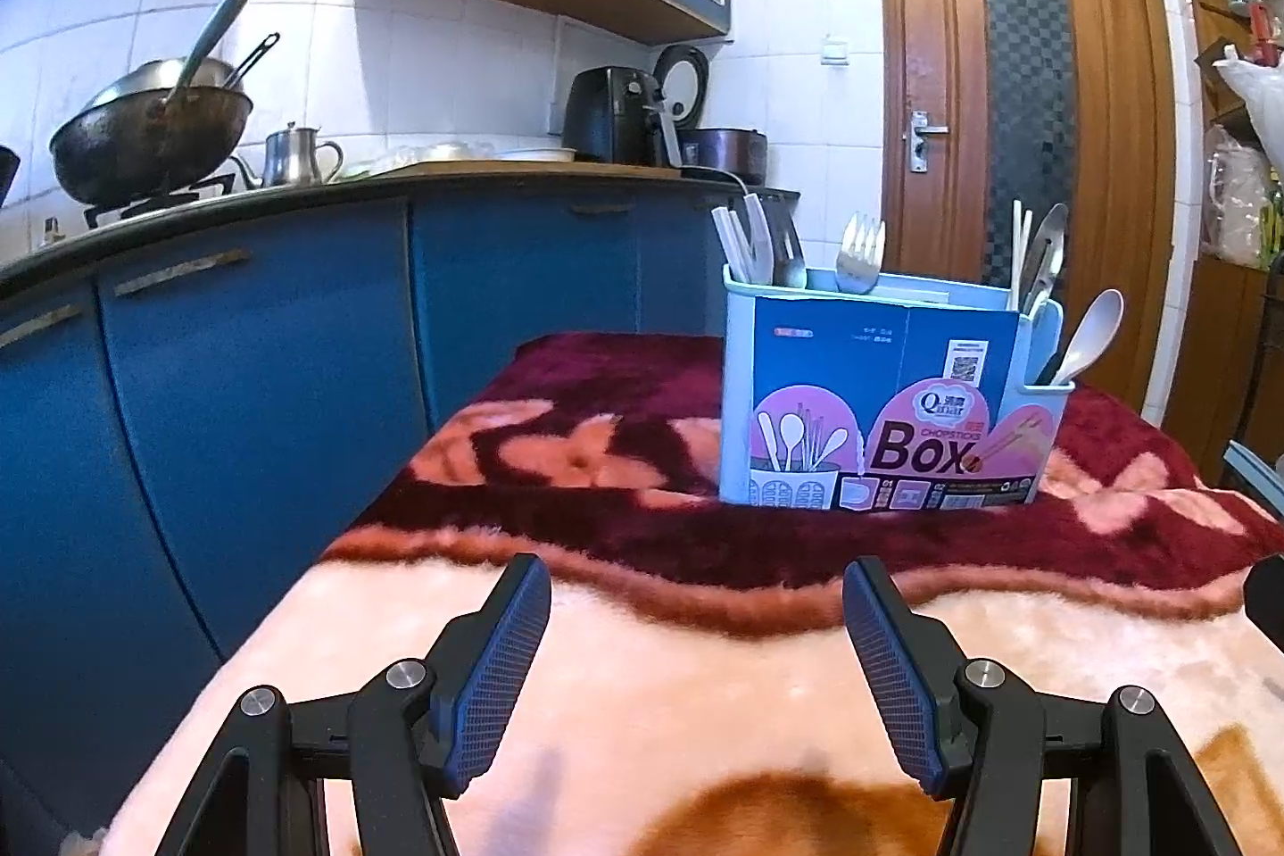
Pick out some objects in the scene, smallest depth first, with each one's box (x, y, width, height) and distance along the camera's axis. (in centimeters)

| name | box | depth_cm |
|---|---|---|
| blue cutlery box | [719, 268, 354, 243] | 23.3 |
| silver spoon | [1048, 289, 76, 97] | 24.6 |
| metal fork | [835, 213, 50, 82] | 27.9 |
| silver kettle | [229, 122, 115, 68] | 66.7 |
| blue wall cabinet | [412, 189, 226, 237] | 69.1 |
| black air fryer | [562, 66, 107, 100] | 109.7 |
| blue wall cabinet | [636, 193, 89, 143] | 113.7 |

